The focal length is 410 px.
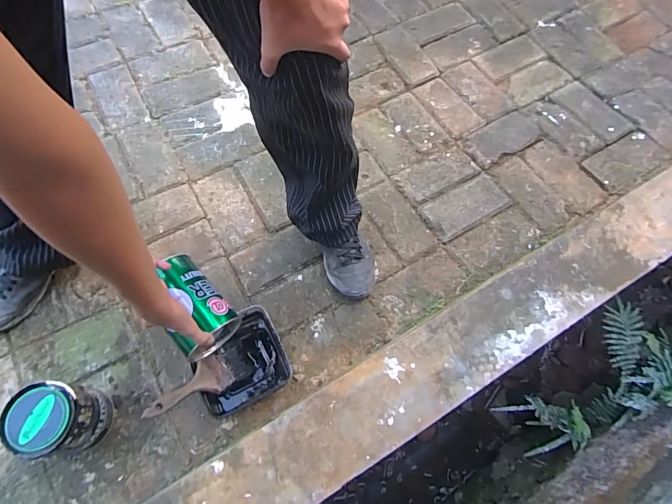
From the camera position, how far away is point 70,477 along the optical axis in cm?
69.2

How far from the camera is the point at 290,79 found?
47.7 cm

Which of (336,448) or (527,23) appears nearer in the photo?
(336,448)

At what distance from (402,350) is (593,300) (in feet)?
1.104

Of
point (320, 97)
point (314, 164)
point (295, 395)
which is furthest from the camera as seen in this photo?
point (295, 395)

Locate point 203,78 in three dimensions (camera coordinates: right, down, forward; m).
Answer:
(-0.359, -0.470, 1.104)

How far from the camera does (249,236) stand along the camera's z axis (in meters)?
0.910

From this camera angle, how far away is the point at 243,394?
2.482 ft

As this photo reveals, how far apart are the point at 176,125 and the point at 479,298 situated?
82.3 centimetres

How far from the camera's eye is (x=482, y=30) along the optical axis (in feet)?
4.002

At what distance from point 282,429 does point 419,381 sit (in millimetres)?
218

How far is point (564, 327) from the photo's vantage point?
2.190ft

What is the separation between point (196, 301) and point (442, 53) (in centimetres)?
100.0

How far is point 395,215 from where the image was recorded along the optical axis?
944 millimetres

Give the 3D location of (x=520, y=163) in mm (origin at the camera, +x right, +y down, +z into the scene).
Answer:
(458, -219, 1013)

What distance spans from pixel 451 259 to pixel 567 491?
1.594ft

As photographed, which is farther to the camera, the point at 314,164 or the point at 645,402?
the point at 645,402

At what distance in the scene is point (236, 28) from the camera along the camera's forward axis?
45.0 centimetres

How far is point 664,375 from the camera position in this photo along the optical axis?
87.3 centimetres

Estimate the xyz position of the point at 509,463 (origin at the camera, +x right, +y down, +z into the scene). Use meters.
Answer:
(0.422, 0.514, 0.995)

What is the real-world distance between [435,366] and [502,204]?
0.485 meters

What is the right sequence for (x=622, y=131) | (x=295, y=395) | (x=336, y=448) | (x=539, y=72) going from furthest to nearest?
(x=539, y=72) → (x=622, y=131) → (x=295, y=395) → (x=336, y=448)
